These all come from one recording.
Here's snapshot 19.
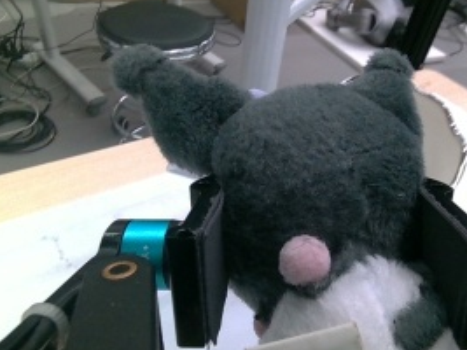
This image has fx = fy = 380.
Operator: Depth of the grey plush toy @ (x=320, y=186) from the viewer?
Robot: Approx. 7.7 centimeters.
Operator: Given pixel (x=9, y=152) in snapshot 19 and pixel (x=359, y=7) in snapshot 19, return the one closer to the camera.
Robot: Pixel (x=9, y=152) in snapshot 19.
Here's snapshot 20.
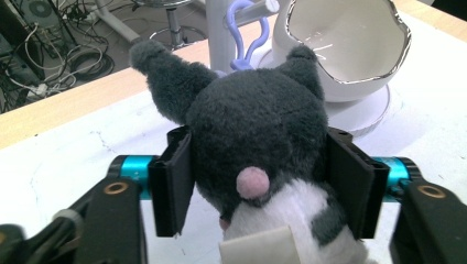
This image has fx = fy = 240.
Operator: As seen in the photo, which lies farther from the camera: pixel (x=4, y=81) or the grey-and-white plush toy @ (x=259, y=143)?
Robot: Pixel (x=4, y=81).
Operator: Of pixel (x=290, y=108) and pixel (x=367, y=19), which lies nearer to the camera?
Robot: Pixel (x=290, y=108).
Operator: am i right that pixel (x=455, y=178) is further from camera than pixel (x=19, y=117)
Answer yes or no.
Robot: No.
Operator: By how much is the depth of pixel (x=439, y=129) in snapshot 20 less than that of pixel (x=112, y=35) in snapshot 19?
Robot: 73.6 centimeters.
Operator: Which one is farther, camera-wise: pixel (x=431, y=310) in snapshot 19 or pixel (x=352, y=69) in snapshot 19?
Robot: Pixel (x=352, y=69) in snapshot 19.
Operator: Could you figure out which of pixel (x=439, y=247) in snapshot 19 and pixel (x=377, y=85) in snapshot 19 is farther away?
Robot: Pixel (x=377, y=85) in snapshot 19.
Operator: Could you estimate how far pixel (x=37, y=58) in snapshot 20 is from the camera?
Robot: Approx. 127.2 centimeters.
